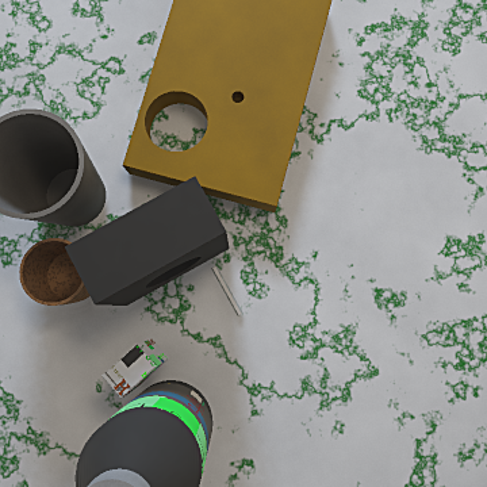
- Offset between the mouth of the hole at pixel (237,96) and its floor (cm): 1.1
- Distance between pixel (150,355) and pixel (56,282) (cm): 10.0
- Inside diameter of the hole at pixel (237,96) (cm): 0.9
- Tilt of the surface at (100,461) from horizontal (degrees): 64
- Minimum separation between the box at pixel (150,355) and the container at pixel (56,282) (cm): 5.1
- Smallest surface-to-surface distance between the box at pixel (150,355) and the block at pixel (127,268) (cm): 3.0
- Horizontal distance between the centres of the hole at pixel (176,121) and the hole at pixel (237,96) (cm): 4.7
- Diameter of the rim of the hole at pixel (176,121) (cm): 4.5
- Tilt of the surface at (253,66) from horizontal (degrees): 0
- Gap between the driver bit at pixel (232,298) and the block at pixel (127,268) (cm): 0.6
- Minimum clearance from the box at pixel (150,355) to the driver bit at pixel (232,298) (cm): 5.7
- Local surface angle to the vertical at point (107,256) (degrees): 90
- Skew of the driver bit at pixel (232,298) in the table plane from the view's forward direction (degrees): 32
